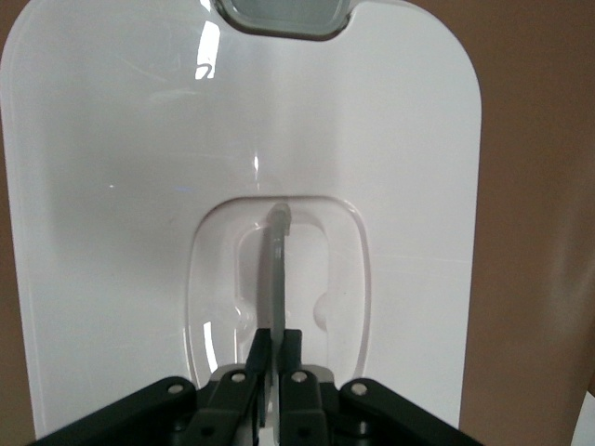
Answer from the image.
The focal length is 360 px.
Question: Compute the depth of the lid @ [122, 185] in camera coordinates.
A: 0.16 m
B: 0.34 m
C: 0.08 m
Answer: A: 0.16 m

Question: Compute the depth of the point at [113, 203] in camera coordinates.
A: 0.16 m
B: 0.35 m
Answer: A: 0.16 m

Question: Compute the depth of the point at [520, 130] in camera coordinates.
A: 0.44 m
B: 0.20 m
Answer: A: 0.44 m

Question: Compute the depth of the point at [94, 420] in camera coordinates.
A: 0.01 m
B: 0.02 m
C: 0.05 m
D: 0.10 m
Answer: D: 0.10 m

